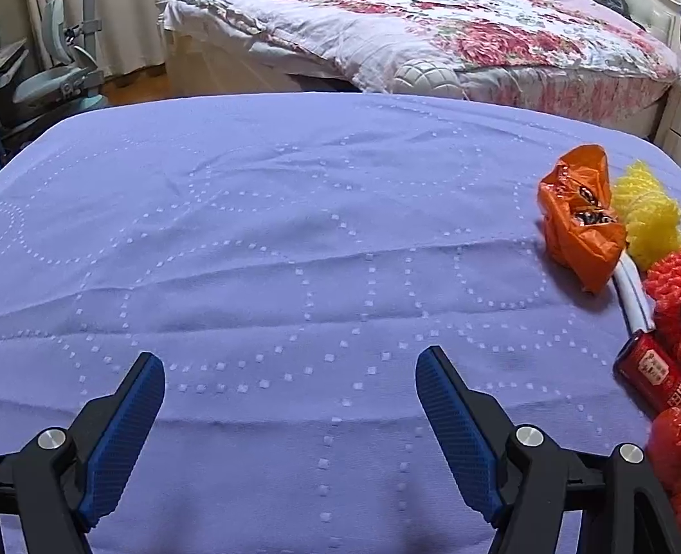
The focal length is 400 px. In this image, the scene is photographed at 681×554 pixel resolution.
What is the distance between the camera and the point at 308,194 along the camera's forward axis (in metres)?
0.254

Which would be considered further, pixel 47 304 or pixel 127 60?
pixel 127 60

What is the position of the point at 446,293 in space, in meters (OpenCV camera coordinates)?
(0.055, 0.009, 0.200)

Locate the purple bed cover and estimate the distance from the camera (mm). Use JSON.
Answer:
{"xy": [251, 222], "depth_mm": 234}

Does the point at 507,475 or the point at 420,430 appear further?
the point at 420,430

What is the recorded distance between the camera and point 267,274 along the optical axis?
205 millimetres

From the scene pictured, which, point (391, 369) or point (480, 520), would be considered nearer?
point (480, 520)

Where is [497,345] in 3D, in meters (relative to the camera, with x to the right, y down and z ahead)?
(0.077, 0.033, 0.180)

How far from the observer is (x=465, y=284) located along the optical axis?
0.205m

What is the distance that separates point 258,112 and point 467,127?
0.641 ft

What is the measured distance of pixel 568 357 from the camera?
0.571ft

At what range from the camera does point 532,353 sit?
0.578ft

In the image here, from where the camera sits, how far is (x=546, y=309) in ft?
0.640

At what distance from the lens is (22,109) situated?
1.568 m

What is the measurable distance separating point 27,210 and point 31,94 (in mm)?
1831

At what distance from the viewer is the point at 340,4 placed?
72.5cm

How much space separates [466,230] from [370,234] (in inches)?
2.39

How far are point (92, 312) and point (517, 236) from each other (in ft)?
0.834
